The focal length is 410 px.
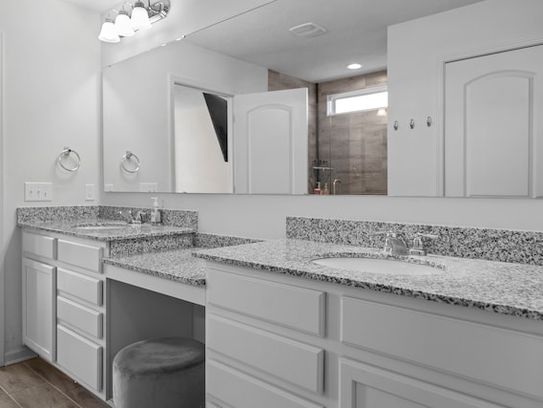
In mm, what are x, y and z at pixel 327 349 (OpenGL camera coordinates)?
(153, -396, -1137)

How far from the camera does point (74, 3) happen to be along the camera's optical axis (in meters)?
2.77

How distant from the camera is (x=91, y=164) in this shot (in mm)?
2947

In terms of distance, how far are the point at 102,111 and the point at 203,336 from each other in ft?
5.79

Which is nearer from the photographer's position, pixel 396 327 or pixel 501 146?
pixel 396 327

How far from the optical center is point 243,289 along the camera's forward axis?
1328 millimetres

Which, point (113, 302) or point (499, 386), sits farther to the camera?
point (113, 302)

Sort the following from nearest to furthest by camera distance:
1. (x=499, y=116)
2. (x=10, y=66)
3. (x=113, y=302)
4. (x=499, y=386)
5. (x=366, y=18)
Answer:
(x=499, y=386), (x=499, y=116), (x=366, y=18), (x=113, y=302), (x=10, y=66)

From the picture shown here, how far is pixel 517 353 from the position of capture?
843 mm

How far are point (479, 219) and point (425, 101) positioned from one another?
18.0 inches

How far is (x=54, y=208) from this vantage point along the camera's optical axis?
2734 mm

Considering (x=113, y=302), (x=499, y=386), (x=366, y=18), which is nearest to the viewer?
(x=499, y=386)

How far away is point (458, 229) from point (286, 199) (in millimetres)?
774

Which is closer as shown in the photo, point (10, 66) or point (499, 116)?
point (499, 116)

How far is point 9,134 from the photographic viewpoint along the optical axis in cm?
251

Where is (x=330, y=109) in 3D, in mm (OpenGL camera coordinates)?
(247, 396, -1744)

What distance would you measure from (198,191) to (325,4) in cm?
116

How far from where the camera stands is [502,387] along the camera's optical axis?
857 mm

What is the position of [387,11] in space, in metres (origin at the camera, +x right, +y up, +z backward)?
(0.44, 0.73, -1.60)

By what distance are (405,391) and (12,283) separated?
2504mm

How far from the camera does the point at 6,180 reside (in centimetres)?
250

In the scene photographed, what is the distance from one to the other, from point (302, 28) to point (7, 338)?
98.4 inches

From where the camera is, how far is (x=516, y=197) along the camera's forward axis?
136 centimetres
